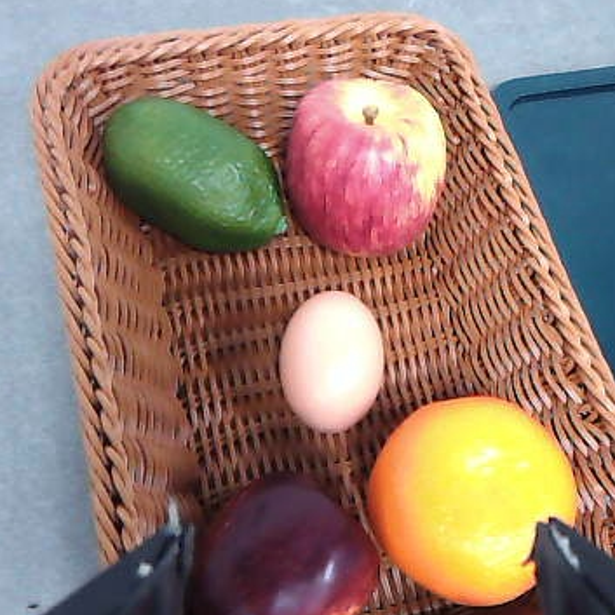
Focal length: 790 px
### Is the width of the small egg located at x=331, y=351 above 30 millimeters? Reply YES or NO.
YES.

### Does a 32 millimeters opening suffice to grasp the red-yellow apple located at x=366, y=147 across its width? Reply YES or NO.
NO.

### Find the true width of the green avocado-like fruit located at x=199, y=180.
The green avocado-like fruit located at x=199, y=180 is approximately 53 millimeters in width.

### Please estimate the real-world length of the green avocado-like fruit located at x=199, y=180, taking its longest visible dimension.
The estimate for the length of the green avocado-like fruit located at x=199, y=180 is 85 millimeters.

